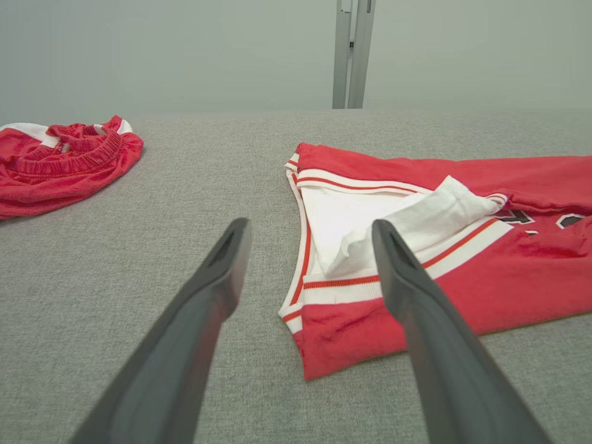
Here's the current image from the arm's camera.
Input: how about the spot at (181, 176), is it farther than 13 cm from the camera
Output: Yep.
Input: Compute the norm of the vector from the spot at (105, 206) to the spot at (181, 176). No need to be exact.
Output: 7 cm.
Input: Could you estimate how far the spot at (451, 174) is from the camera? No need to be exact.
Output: 27 cm.
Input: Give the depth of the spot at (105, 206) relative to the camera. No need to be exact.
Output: 27 cm.
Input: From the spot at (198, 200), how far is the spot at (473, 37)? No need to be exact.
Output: 76 cm.
